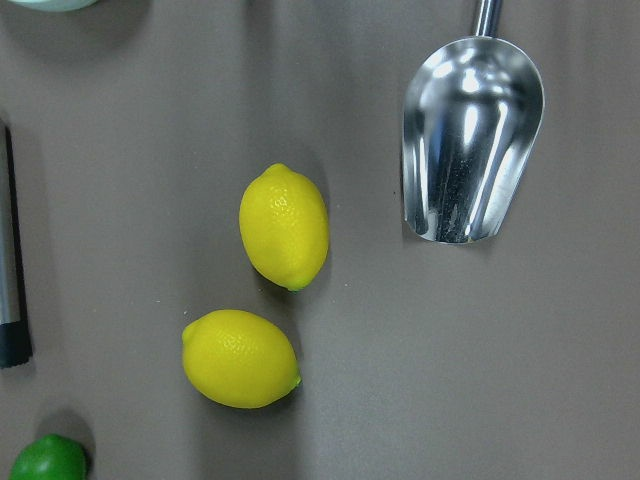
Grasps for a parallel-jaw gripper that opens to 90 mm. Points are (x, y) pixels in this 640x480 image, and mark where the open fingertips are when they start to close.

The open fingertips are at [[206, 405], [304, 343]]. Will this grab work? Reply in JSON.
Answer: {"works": true}

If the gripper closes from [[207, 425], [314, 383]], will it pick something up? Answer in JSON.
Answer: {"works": false, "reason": "slips"}

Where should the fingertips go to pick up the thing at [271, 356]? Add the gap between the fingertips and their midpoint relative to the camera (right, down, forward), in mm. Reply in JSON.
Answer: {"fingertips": [[212, 304], [270, 408]], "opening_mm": 90, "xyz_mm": [-61, 90, 351]}

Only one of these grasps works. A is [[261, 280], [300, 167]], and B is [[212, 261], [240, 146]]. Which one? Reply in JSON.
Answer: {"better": "A", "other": "misses"}

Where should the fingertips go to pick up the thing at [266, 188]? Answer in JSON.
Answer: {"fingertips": [[228, 218], [343, 246]]}

